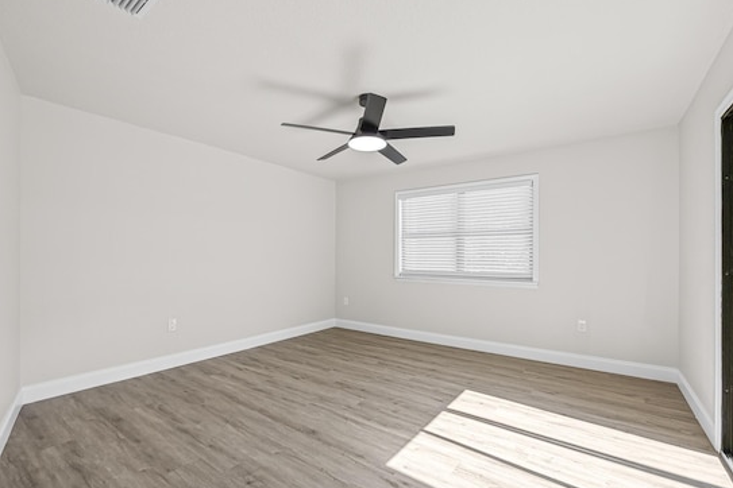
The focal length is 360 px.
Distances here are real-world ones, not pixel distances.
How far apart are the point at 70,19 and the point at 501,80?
2626mm

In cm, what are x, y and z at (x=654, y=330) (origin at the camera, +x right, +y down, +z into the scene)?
(282, 85, 349)

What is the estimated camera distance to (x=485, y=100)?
2.88 metres

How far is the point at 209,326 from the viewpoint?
4.14 metres

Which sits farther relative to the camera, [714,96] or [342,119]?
[342,119]

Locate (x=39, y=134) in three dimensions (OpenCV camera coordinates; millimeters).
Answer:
(-2701, -908, 2947)

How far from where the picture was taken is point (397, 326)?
206 inches

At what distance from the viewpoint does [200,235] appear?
4.07m

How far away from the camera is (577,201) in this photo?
3.90 meters

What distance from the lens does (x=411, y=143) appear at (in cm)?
392

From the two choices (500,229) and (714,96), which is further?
(500,229)

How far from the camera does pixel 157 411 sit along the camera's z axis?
2.68m

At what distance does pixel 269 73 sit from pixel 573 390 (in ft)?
11.8

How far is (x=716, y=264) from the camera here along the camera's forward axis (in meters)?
2.22

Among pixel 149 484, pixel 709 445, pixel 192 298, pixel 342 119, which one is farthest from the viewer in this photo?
pixel 192 298

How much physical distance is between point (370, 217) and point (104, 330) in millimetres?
3584

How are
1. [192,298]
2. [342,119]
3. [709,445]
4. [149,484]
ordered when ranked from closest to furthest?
[149,484]
[709,445]
[342,119]
[192,298]

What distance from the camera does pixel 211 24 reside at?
1.98 meters

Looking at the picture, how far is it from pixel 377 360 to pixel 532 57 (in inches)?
127

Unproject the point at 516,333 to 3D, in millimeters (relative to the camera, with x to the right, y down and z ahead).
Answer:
(1782, 1070, 4233)

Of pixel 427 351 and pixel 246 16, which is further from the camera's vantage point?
pixel 427 351

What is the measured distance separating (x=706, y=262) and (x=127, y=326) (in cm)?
482

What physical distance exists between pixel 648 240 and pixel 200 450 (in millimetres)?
4239
